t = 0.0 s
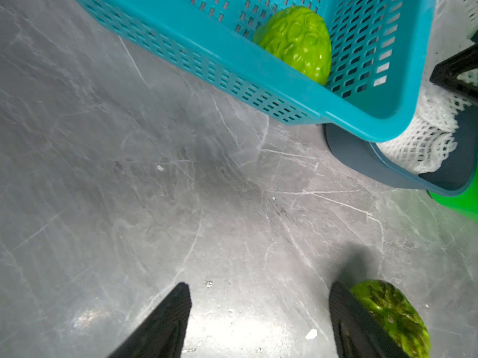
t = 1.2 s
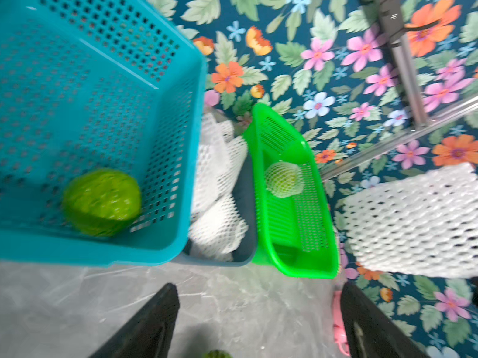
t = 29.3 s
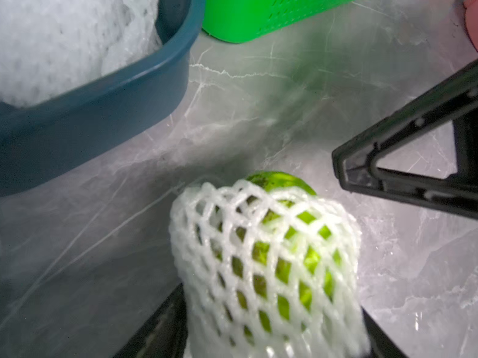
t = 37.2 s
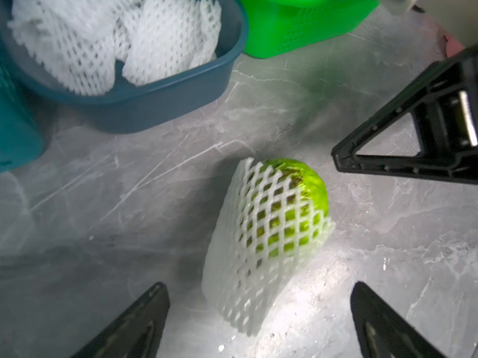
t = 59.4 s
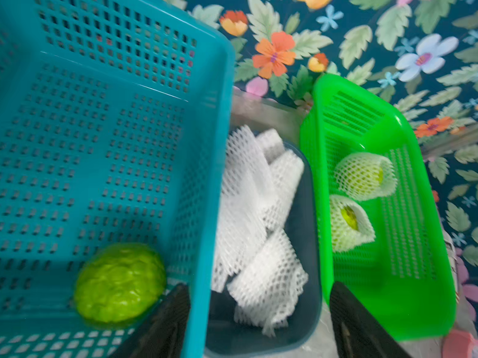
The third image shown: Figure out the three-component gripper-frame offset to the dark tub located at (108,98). Left 2.3 inches, up 3.1 inches and forward 0.7 inches
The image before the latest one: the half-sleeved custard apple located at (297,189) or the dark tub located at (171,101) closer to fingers The half-sleeved custard apple
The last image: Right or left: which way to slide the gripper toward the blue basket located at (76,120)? Left
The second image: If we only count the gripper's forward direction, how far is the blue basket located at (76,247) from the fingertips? 2.0 inches
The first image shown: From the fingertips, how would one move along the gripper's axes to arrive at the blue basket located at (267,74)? Right 0.1 inches, up 3.4 inches and forward 1.8 inches
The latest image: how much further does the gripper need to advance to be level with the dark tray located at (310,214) 6.6 inches
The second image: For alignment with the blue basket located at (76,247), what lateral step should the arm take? Left 5.4 inches
